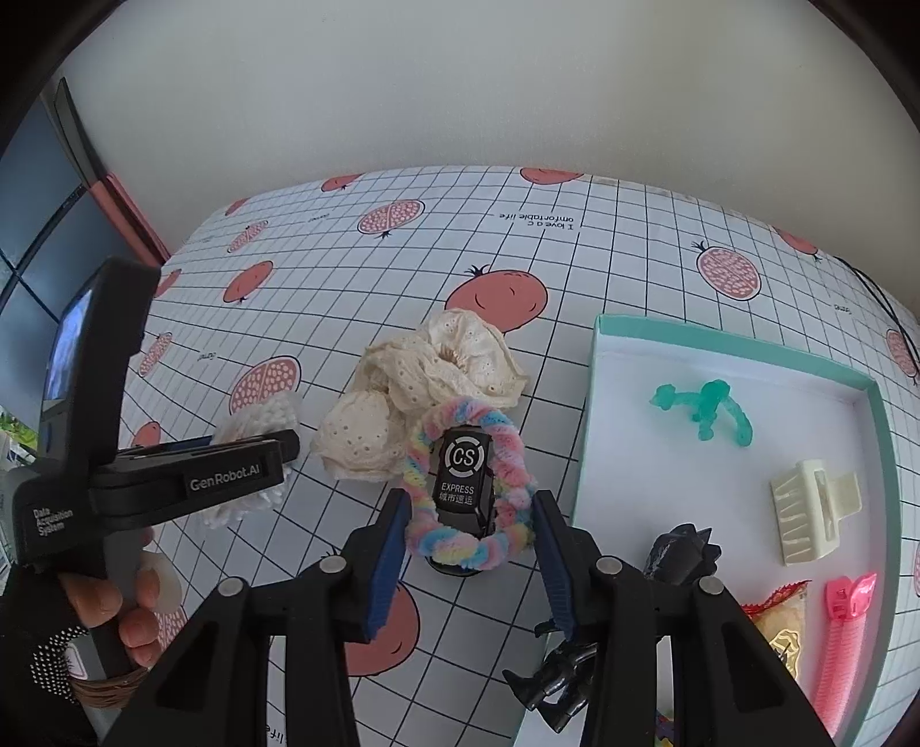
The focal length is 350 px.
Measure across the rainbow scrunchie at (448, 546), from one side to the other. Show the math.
Actual size ≈ 4.9 cm
Edge pixels: (403, 478), (536, 488)
Size in the image = √((536 − 403)² + (488 − 478)²) = 133 px
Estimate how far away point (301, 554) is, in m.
0.171
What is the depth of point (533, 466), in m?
0.175
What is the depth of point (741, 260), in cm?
21.7
